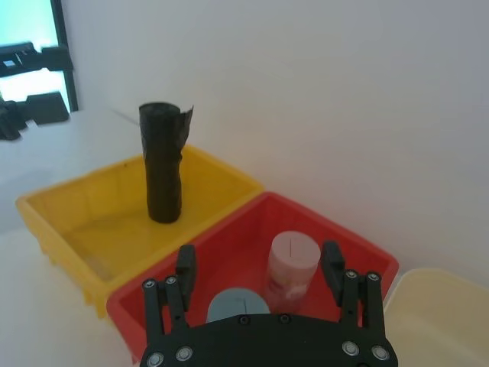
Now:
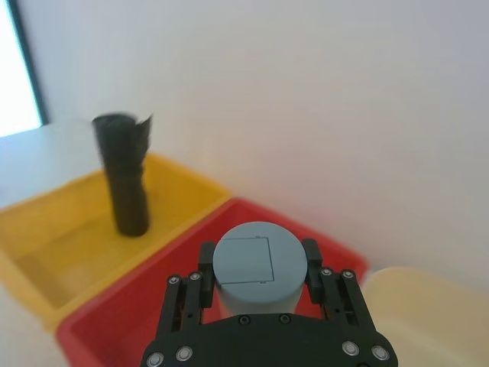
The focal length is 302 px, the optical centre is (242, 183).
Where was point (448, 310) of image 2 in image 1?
[427, 331]
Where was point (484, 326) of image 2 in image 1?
[457, 346]
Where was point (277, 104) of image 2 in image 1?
[285, 136]
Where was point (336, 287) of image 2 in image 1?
on the gripper
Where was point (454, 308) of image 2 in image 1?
[432, 329]
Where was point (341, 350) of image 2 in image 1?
on the gripper
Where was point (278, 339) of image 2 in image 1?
on the gripper
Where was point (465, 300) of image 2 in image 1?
[441, 322]
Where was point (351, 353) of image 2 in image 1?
on the gripper
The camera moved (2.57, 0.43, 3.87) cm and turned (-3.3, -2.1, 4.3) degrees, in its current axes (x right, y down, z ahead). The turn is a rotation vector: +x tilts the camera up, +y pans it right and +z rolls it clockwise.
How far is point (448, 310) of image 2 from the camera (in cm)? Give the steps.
In image 1: (427, 331)
Lens distortion: small
Without the rotation = (427, 331) rotated by (3.3, 2.1, -4.3) degrees = (448, 299)
Disparity in y = 299 − 310 = -11 px
Pixels from centre = 299 − 183 = 116 px
Depth = (focal length × move down − pixels from centre × move ahead) / disparity = (302 × 0.43 − 116 × 3.87) / (-11) = (129.86 − 448.92) / (-11) = -319.06 / (-11) = 29.0 cm
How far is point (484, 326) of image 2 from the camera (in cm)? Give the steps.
In image 1: (457, 346)
Lens distortion: small
Without the rotation = (457, 346) rotated by (3.3, 2.1, -4.3) degrees = (479, 312)
Disparity in y = 312 − 326 = -14 px
Pixels from centre = 312 − 183 = 129 px
Depth = (focal length × move down − pixels from centre × move ahead) / disparity = (302 × 0.43 − 129 × 3.87) / (-14) = (129.86 − 499.23) / (-14) = -369.37 / (-14) = 26.4 cm
